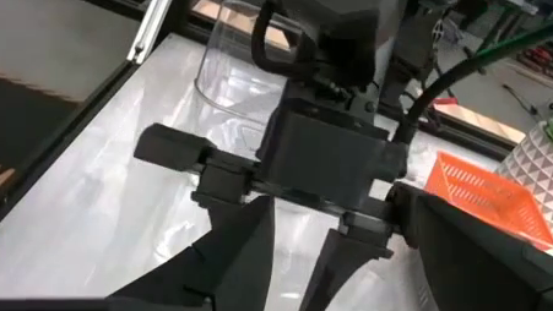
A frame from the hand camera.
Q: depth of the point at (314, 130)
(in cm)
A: 16.4 centimeters
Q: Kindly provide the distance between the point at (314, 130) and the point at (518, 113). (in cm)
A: 409.1 centimeters
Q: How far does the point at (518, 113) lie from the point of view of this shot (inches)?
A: 139.9 inches
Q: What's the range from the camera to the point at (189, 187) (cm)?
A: 40.2 centimeters
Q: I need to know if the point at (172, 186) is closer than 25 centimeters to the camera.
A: no
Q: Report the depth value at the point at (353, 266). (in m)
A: 0.216 meters
